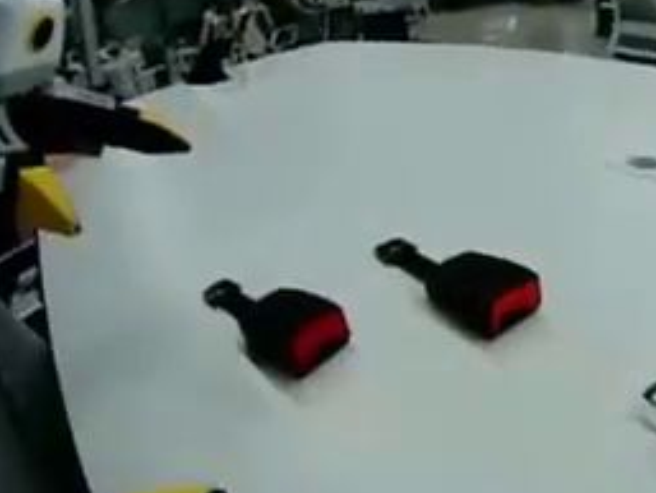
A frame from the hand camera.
Please identify which of the surface at (x=537, y=77) and the surface at (x=274, y=19) is nearest the camera.
the surface at (x=537, y=77)
Which has the lower depth value, the surface at (x=616, y=49) or the surface at (x=210, y=448)?
the surface at (x=210, y=448)
Please verify whether the lens is less than 18 centimetres from the surface at (x=644, y=295). Reply YES or NO.
NO
